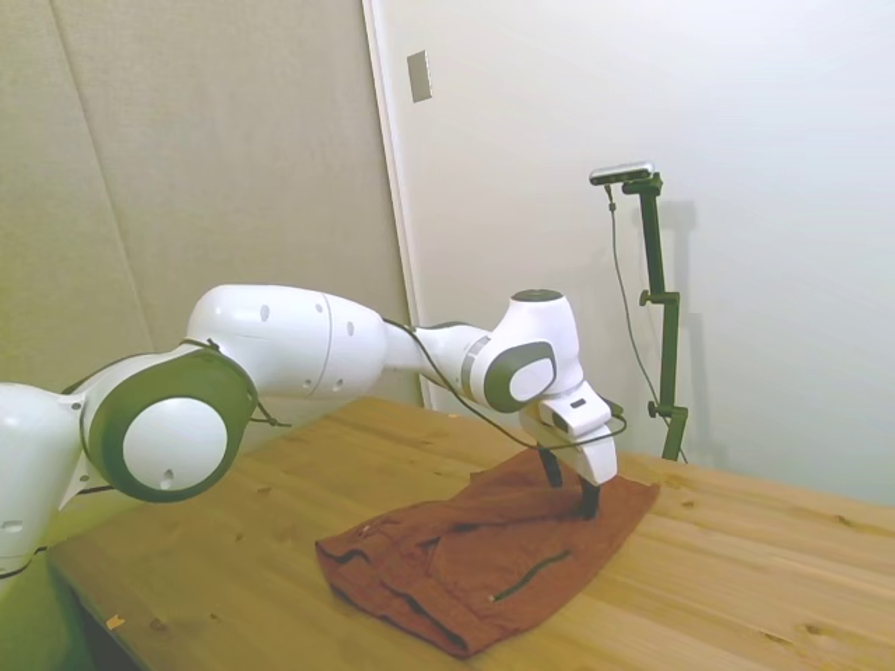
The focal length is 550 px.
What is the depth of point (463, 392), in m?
0.704
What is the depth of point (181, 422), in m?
0.387
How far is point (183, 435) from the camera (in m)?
0.387
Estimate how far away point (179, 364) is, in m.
0.417
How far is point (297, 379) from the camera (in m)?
0.501
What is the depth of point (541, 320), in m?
0.685
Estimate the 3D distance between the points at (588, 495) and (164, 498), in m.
0.563
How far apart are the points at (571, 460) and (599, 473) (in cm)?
5.8
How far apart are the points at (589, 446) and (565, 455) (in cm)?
7.9
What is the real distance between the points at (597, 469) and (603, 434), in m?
0.045
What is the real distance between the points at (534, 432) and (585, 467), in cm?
12.9
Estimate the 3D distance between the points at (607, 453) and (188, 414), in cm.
51.3
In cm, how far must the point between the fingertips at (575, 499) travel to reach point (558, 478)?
4.3
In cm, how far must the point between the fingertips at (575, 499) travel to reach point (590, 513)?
5.1
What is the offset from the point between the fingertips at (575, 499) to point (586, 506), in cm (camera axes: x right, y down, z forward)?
0.3, -0.7, -5.6
